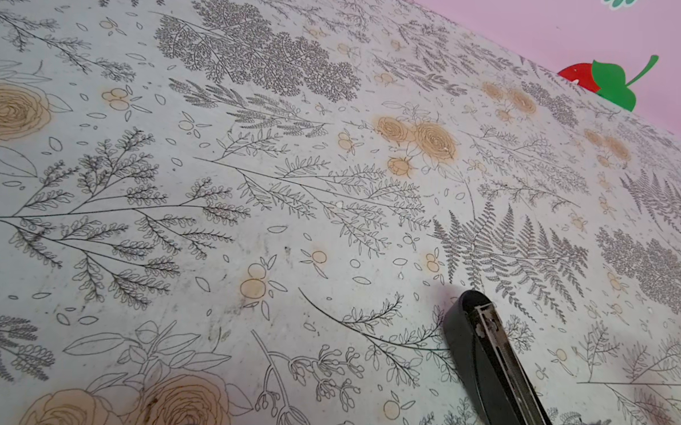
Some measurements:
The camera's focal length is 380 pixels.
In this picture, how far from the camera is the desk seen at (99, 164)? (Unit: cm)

23.2

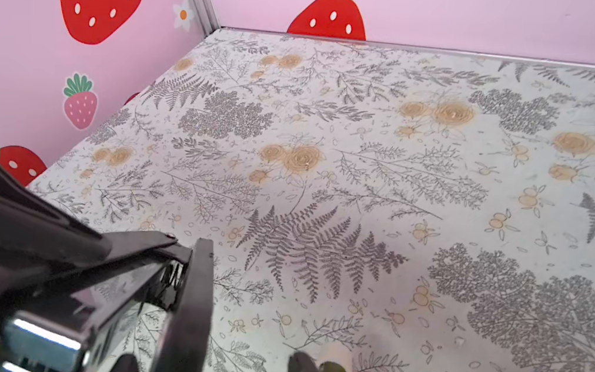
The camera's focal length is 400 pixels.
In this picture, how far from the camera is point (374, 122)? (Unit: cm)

50.3

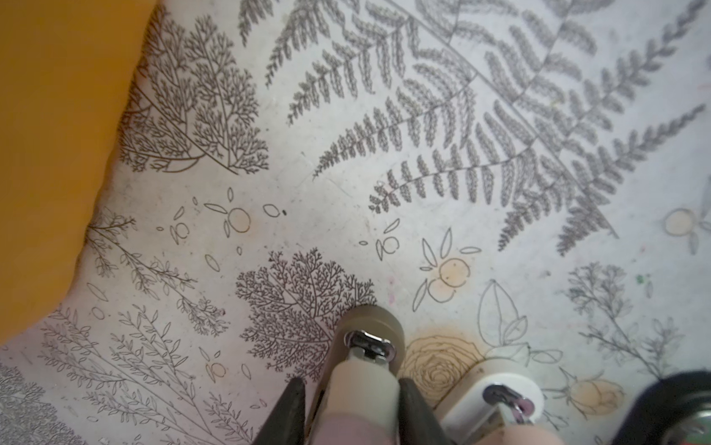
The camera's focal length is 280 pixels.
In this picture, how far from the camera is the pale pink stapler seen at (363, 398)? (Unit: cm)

7.3

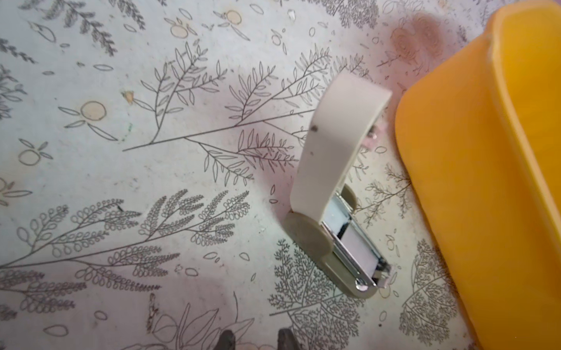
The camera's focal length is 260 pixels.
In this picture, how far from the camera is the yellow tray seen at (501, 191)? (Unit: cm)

13.9

